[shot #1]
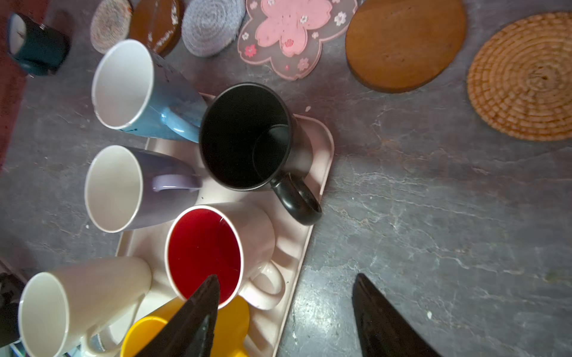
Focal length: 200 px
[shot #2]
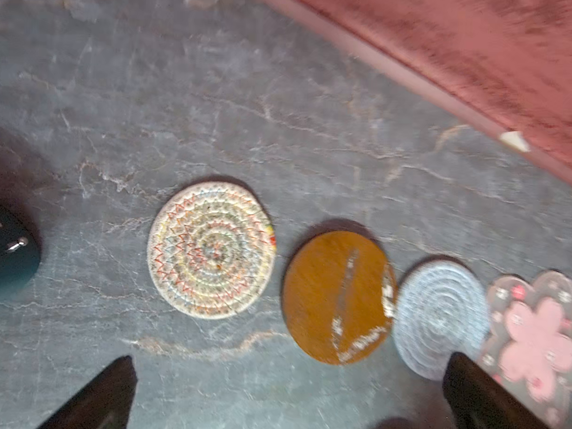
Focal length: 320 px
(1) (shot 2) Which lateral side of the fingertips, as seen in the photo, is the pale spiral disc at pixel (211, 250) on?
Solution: Left
